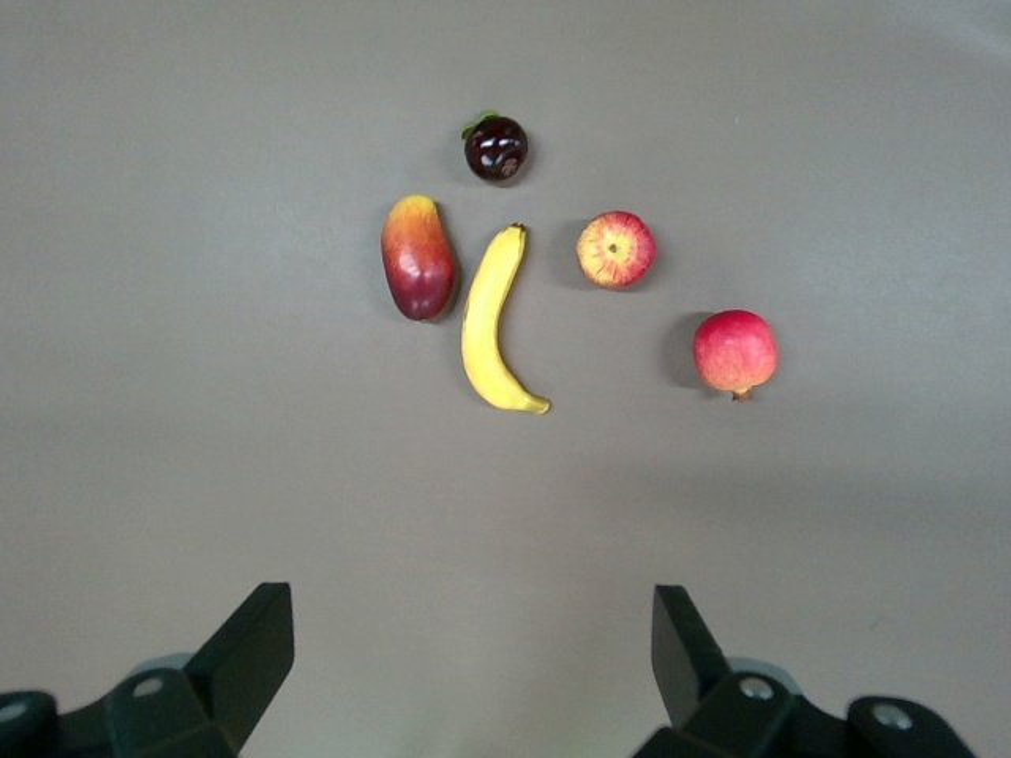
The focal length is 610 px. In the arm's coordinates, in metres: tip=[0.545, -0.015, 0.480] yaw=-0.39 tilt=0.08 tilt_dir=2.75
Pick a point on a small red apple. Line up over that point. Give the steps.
Small red apple: at (616, 248)
Going straight down, the gripper lands at: (538, 405)
Offset right in the picture ≈ 0.075 m
Offset up in the picture ≈ 0.150 m
Picture right, in the arm's axes = (cos(yaw), sin(yaw)) = (cos(-0.39), sin(-0.39)) = (0.925, -0.380)
Picture up, in the arm's axes = (-sin(yaw), cos(yaw)) = (0.380, 0.925)
Move = offset right × picture right + offset up × picture up = 0.075 × (0.925, -0.380) + 0.150 × (0.380, 0.925) = (0.126, 0.110) m
Target = tip + move = (0.545, -0.015) + (0.126, 0.110) = (0.671, 0.095) m
Distance to move = √(0.126² + 0.110²) = 0.167 m
Already lined up (within 0.02 m)? 0.167 ≥ 0.02, so no
